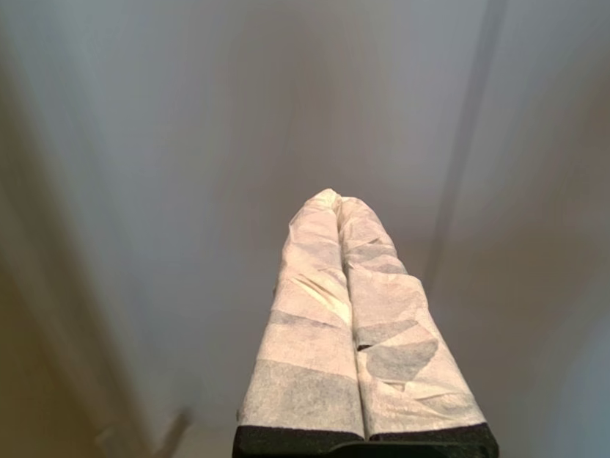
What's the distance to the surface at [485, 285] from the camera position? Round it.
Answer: 70 cm
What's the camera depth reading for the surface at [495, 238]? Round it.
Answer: 65 cm
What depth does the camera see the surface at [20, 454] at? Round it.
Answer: 67 cm
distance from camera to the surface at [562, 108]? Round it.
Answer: 51 cm
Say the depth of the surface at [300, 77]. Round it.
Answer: 52 cm
